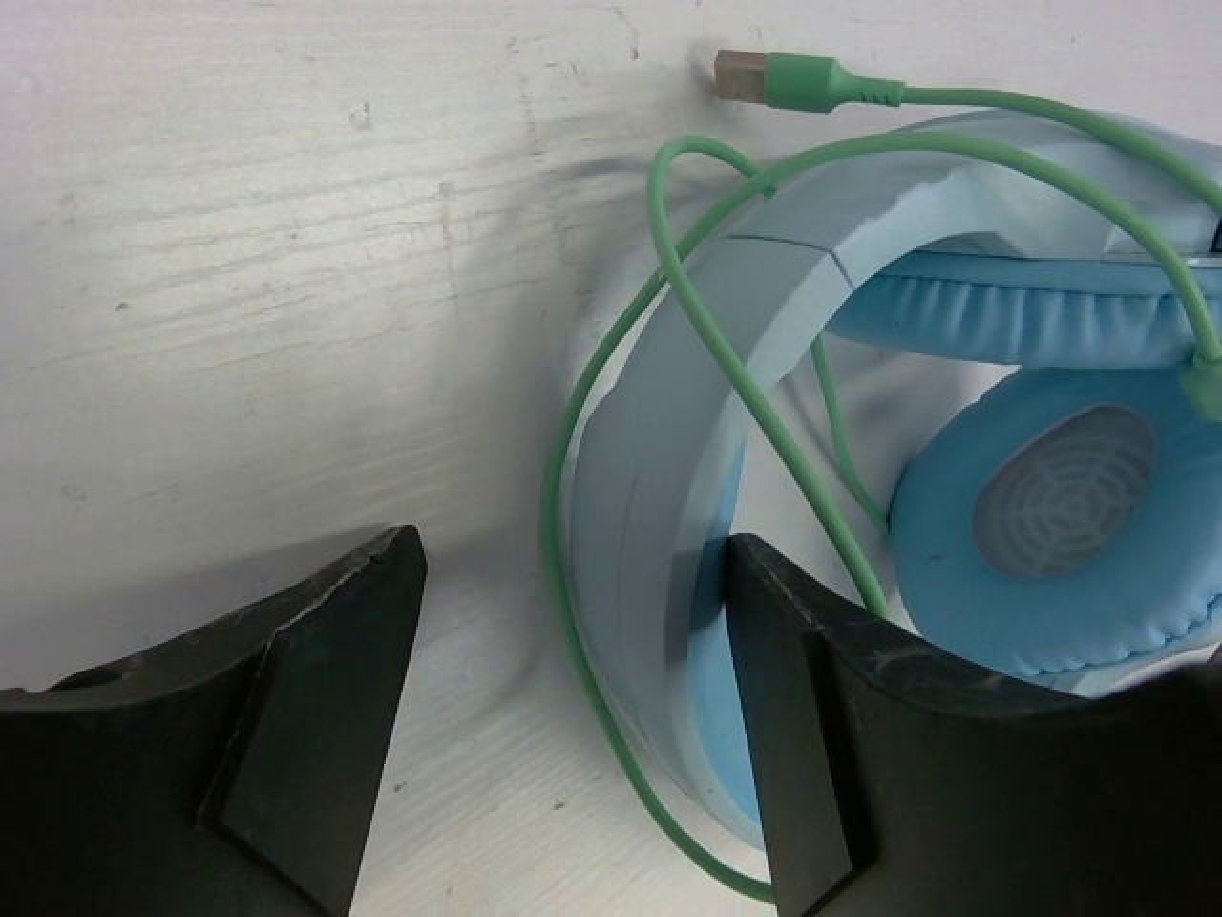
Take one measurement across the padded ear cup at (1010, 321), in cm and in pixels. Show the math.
Real size ≈ 2.4 cm
Edge pixels: (1009, 363), (1014, 258)
Size in the image = sqrt((1014 - 1009)^2 + (363 - 258)^2) = 105 px
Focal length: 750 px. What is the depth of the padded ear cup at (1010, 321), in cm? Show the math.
Depth = focal length * real size / size in the image = 750 * 2.4 / 105 = 17.1 cm
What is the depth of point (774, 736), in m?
0.11
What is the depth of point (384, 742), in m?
0.13
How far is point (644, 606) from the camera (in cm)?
13.7
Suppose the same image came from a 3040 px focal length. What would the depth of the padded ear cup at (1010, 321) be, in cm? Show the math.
Depth = focal length * real size / size in the image = 3040 * 2.4 / 105 = 69.5 cm
